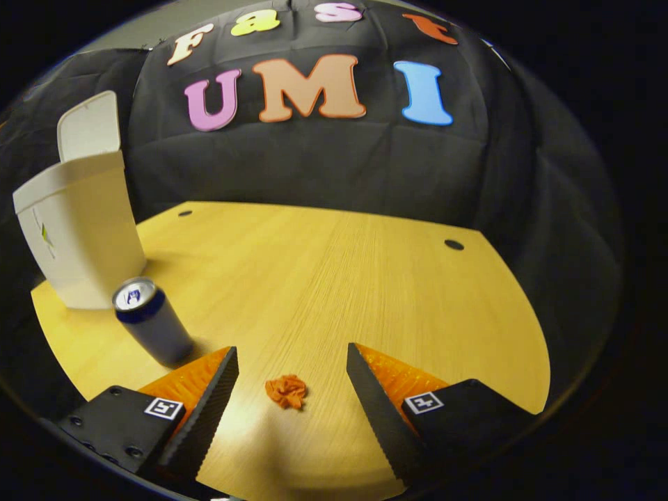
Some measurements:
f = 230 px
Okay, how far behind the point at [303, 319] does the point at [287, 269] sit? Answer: 10.5 cm
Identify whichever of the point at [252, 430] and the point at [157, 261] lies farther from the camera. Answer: the point at [157, 261]
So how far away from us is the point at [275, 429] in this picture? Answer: 13.9 cm
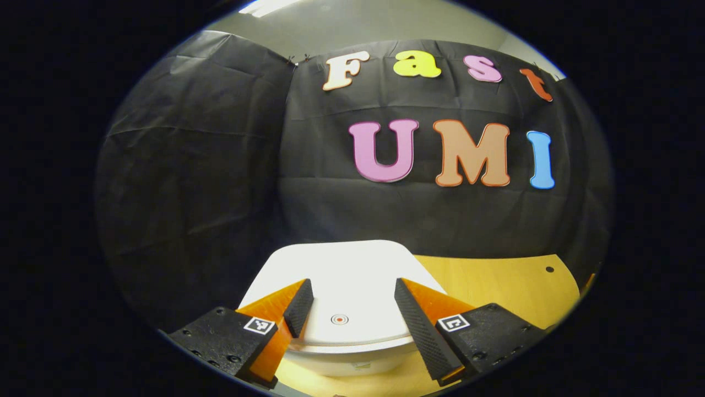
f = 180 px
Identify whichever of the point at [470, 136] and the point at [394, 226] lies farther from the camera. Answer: the point at [394, 226]
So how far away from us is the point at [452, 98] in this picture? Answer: 53.4 cm
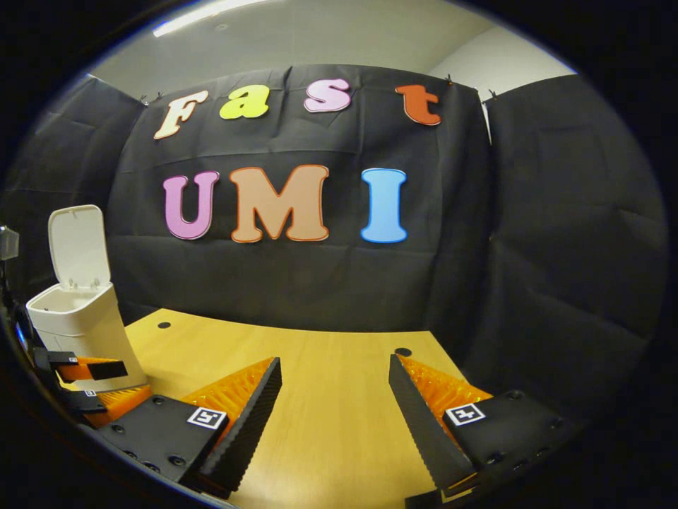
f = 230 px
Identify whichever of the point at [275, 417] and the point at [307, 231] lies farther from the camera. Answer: the point at [307, 231]
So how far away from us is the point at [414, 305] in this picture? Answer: 81.9 cm
